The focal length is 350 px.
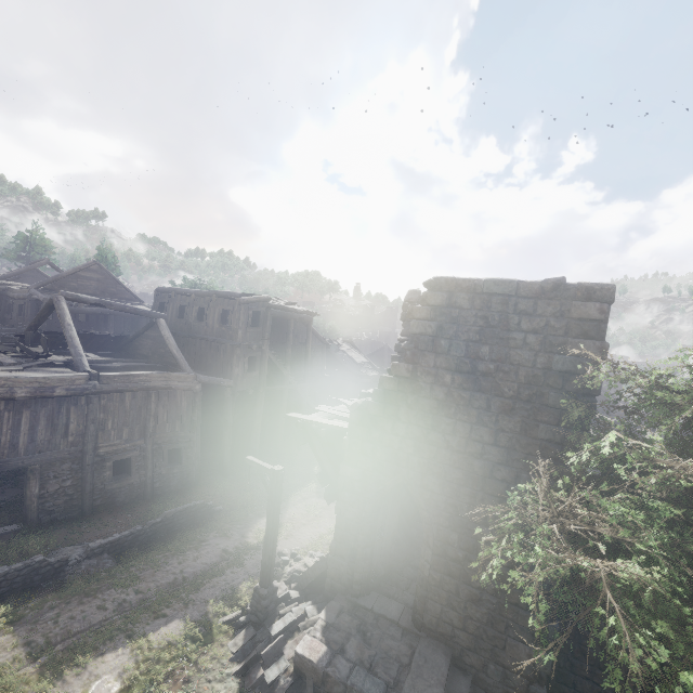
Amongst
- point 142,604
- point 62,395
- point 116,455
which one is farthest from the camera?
point 116,455

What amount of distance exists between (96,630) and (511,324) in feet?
43.8

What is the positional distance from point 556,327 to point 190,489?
59.1 ft

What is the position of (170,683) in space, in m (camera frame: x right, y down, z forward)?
(-4.17, 8.00, 8.22)

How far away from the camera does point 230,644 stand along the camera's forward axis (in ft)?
31.1

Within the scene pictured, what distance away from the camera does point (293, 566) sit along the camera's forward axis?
12547 mm

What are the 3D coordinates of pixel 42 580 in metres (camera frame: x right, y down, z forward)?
(-9.16, 7.07, 10.45)

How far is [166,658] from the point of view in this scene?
8664 mm

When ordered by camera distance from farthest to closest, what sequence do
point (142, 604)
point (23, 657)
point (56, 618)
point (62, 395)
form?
point (62, 395)
point (142, 604)
point (56, 618)
point (23, 657)

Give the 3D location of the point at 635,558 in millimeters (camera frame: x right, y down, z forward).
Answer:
(2861, 2099, 3436)

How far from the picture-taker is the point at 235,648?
9367mm

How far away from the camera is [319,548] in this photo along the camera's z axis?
14.5 m

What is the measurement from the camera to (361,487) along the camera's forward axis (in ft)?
34.0

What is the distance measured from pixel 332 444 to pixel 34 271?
42.8m

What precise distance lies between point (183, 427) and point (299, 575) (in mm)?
9440

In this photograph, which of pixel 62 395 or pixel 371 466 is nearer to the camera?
pixel 371 466

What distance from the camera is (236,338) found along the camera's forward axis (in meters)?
20.5

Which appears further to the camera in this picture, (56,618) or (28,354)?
(28,354)

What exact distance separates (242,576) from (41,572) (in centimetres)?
588

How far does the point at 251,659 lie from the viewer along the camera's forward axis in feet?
29.3

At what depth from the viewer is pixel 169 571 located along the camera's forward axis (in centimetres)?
1173

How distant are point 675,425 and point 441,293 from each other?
215 inches

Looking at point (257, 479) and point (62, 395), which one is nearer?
point (62, 395)
